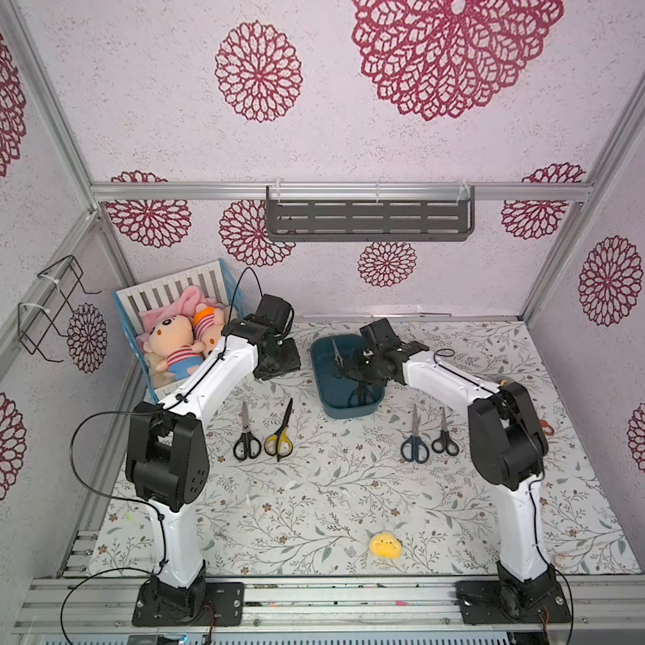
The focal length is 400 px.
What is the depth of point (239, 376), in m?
0.628
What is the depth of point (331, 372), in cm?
99.8
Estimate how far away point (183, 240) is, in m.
1.077
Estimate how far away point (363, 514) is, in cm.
86.7
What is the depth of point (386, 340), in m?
0.806
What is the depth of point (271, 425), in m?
1.012
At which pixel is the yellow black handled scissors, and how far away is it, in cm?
(279, 444), 96.7 cm
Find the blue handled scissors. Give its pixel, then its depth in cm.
(413, 449), 96.2 cm
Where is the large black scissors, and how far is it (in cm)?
(248, 445), 96.8 cm
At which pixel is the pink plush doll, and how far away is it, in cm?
(166, 332), 98.5 cm
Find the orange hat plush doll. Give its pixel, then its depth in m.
(208, 322), 1.042 m
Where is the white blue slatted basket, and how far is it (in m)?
(172, 322), 0.995 m
